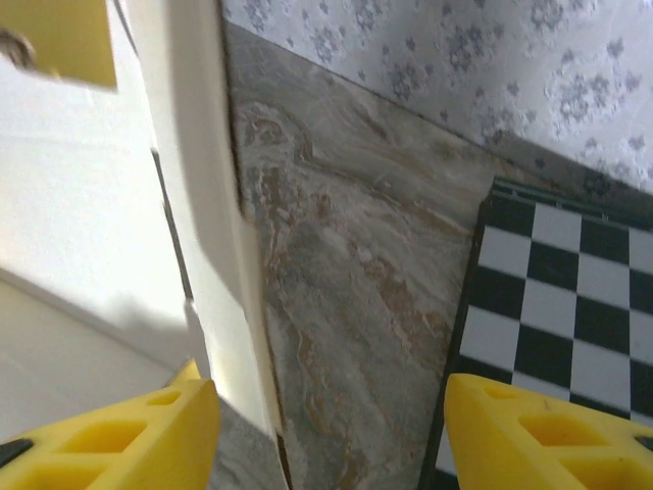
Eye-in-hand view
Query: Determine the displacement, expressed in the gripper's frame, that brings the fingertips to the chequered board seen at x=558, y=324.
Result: 17.8 cm to the right, 11.3 cm down, 18.0 cm forward
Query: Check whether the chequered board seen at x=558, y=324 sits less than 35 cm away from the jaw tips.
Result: yes
